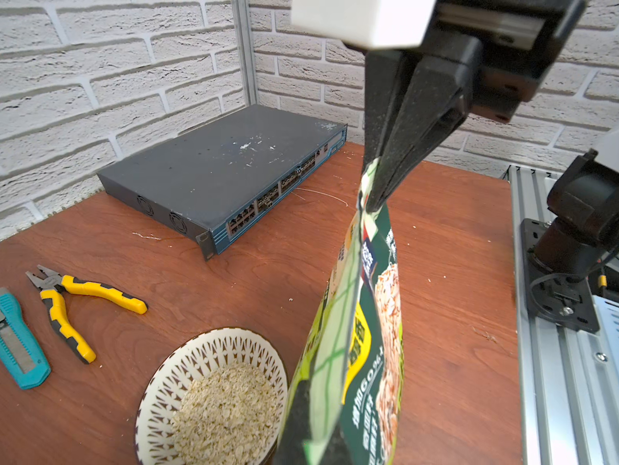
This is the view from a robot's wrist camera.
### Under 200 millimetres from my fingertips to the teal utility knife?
No

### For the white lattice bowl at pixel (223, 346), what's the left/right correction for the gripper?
89 millimetres to the left, more or less.

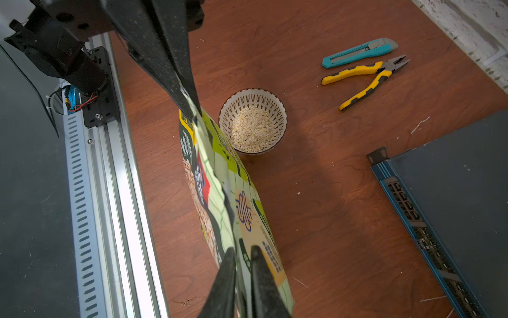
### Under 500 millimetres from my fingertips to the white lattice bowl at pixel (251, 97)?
Yes

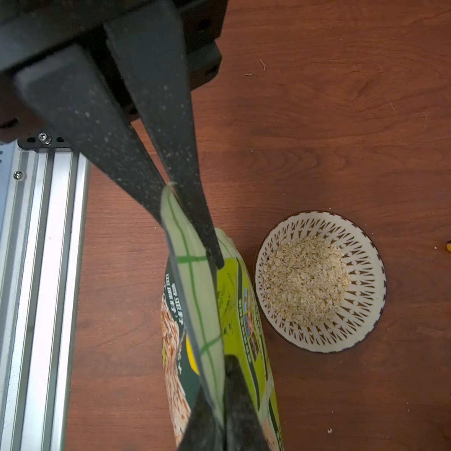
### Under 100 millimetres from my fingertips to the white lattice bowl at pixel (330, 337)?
No

